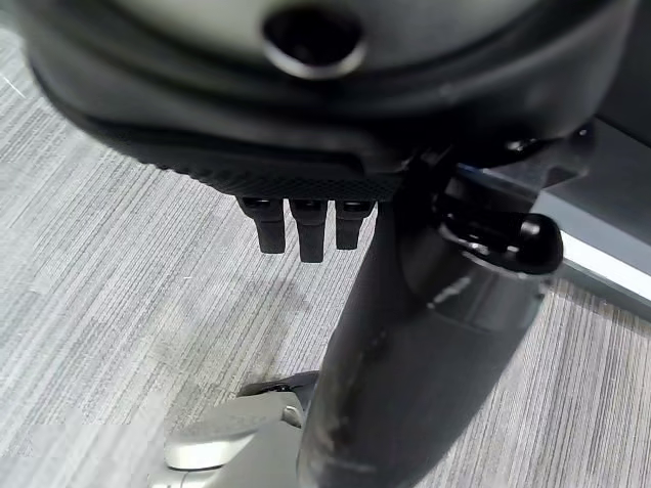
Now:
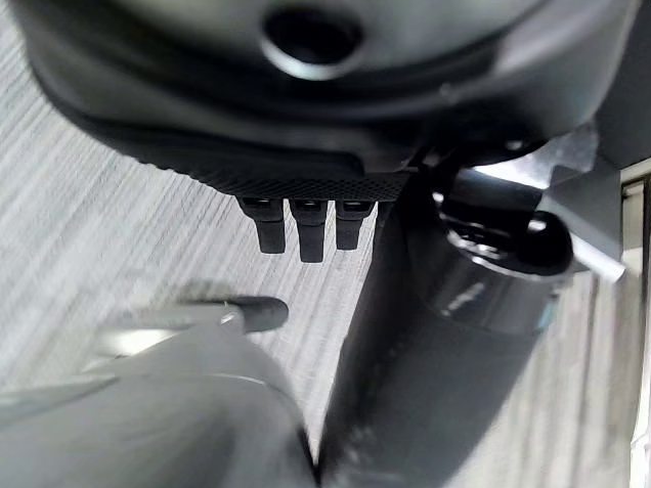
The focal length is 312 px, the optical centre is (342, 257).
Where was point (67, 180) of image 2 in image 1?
[156, 256]
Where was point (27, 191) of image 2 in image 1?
[122, 268]
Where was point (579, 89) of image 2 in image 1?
on the gripper
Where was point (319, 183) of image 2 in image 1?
on the gripper
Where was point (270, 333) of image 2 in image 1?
hidden
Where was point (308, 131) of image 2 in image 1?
on the gripper
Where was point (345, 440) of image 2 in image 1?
on the gripper
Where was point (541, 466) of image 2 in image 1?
out of view
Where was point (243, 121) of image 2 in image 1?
on the gripper
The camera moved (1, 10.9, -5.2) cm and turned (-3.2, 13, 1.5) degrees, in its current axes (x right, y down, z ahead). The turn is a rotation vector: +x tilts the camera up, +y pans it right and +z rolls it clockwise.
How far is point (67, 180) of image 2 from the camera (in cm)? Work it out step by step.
Match in image 1: (156, 256)
Lens distortion: small
Corrected for the turn = (156, 256) rotated by (3.2, -13, -1.5) degrees = (42, 243)
Shift in y = 243 - 180 = 63 px
Pixels from centre = 243 - 257 = -14 px
Depth = (focal length * move down - pixels from centre * move ahead) / shift = (312 * 10.9 - (-14) * (-5.2)) / 63 = (3400.8 - 72.8) / 63 = 3328 / 63 = 52.8 cm
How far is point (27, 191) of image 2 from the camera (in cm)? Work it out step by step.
Match in image 1: (122, 268)
Lens distortion: small
Corrected for the turn = (122, 268) rotated by (3.2, -13, -1.5) degrees = (-6, 259)
Shift in y = 259 - 191 = 68 px
Pixels from centre = 259 - 257 = 2 px
Depth = (focal length * move down - pixels from centre * move ahead) / shift = (312 * 10.9 - 2 * (-5.2)) / 68 = (3400.8 - (-10.4)) / 68 = 3411.2 / 68 = 50.2 cm
